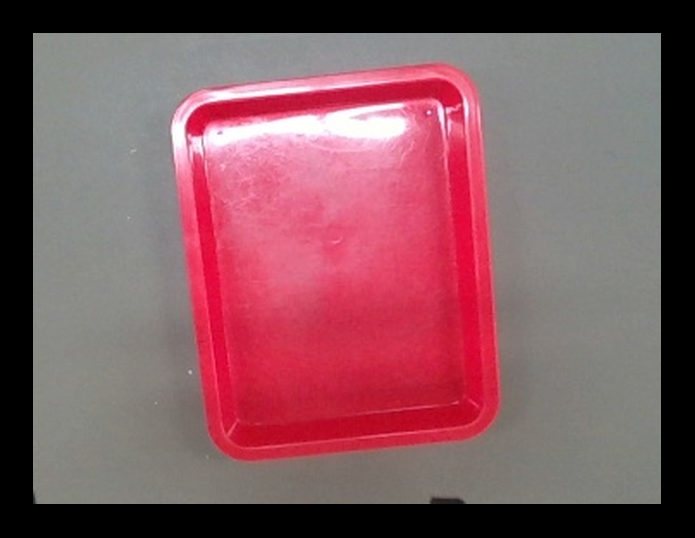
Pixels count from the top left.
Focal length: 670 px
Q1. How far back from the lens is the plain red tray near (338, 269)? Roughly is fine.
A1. 61 centimetres or so.

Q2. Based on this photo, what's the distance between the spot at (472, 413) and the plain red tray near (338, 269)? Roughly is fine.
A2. That's roughly 18 centimetres.

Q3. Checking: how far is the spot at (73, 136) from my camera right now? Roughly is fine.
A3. The spot at (73, 136) sits about 58 centimetres away.

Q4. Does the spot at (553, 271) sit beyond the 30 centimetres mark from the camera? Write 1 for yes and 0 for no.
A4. 1

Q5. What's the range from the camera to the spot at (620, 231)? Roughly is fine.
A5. The camera is 63 centimetres from the spot at (620, 231).

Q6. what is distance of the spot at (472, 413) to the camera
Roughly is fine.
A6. Maybe 62 centimetres.

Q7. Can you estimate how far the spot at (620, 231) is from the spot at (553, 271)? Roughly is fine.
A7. I get 7 centimetres.

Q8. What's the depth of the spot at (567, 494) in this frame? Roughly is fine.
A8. It's 66 centimetres away.

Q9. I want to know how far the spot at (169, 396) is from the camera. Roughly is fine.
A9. 62 centimetres.

